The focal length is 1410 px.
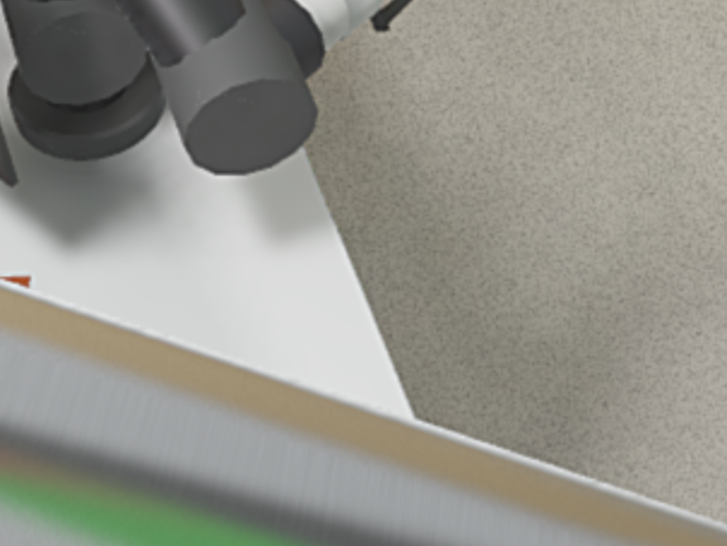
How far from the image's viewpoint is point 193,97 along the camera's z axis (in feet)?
3.444

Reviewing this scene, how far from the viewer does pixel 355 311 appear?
3.851 ft

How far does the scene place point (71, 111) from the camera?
1253 millimetres

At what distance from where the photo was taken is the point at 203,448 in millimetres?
248

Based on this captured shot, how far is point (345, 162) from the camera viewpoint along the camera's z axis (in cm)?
222.9

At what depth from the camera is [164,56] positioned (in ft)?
3.531
